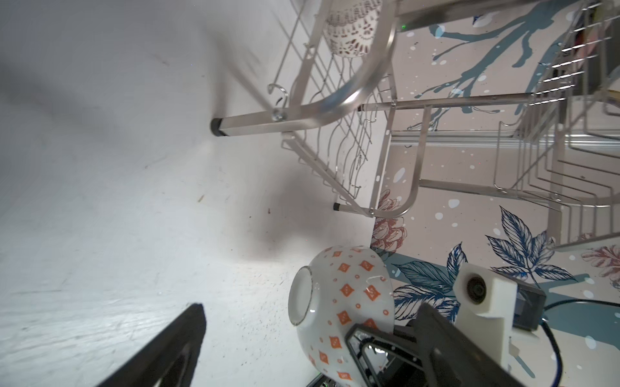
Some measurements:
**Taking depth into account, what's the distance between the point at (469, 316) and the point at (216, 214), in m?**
approximately 0.237 meters

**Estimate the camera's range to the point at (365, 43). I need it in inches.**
approximately 8.8 inches

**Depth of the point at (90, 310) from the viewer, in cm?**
approximately 14.5 centimeters

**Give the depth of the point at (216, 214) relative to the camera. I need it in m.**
approximately 0.219 meters

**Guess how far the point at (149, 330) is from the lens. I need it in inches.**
approximately 7.0 inches

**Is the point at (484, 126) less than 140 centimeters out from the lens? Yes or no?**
yes

